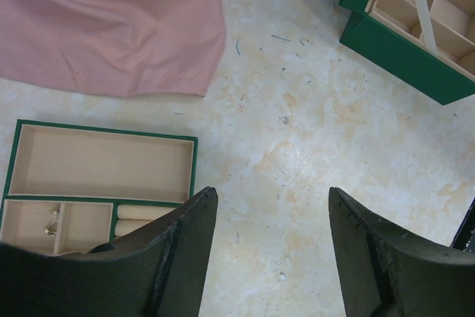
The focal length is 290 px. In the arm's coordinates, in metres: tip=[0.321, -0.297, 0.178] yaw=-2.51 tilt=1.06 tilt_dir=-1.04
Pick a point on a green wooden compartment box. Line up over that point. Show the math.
Green wooden compartment box: pixel (97, 178)
Where the gripper would land: (244, 203)
Error right in the picture ≈ -0.145 m
Error up in the picture ≈ 0.022 m
Picture right, in the arm's axes = (cos(yaw), sin(yaw)) = (cos(-2.51), sin(-2.51)) = (-0.807, -0.590)
Picture up, in the arm's axes = (-sin(yaw), cos(yaw)) = (0.590, -0.807)
Move = error right × picture right + error up × picture up = -0.145 × (-0.807, -0.590) + 0.022 × (0.590, -0.807) = (0.130, 0.068) m
Goal = tip + move = (0.321, -0.297) + (0.130, 0.068) = (0.451, -0.229) m
Length of the move = √(0.130² + 0.068²) = 0.147 m
Lined up before the move (within 0.02 m)? 0.147 ≥ 0.02, so no
